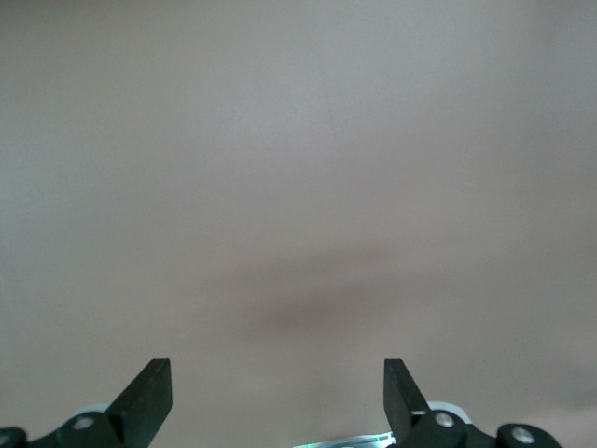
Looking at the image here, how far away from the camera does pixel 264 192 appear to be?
596mm

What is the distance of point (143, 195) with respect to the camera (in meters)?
0.603

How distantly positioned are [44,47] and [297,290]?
56.2 centimetres

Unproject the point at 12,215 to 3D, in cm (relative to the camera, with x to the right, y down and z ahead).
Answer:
(-49.6, -2.2, 61.5)

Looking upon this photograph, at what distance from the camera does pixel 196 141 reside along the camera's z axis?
0.585 meters

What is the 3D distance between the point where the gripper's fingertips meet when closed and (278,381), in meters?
0.537

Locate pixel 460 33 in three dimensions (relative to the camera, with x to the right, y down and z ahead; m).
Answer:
(0.242, -0.297, 0.546)

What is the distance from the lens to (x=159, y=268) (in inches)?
24.58

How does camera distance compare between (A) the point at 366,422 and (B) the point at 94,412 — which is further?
(A) the point at 366,422

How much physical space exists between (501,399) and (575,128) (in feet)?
1.577

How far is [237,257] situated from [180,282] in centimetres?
11.1

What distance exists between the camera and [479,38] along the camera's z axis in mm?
546

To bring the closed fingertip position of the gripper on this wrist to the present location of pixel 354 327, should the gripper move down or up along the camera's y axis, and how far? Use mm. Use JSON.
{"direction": "down", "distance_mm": 111}

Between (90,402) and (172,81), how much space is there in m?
0.602

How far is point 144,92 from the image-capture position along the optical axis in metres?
0.574

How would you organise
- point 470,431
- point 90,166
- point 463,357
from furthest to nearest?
point 463,357, point 90,166, point 470,431

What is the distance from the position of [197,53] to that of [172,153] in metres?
0.161

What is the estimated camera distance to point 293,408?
664 mm

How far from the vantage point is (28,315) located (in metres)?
0.646

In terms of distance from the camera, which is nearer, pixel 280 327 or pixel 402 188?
pixel 402 188

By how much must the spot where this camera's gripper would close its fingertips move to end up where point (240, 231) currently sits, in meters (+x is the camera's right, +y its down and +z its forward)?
(-0.093, -0.056, 0.445)

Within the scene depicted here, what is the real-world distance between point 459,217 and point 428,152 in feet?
0.388

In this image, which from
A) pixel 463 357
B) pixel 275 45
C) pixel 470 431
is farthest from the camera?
pixel 463 357

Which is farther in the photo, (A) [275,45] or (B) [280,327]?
(B) [280,327]

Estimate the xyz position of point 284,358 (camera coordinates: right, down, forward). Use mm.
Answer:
(-31, 234, 647)

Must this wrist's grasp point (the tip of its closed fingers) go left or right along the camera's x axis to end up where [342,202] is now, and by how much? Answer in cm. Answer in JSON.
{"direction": "right", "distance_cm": 7.8}

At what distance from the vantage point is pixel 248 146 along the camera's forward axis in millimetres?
584
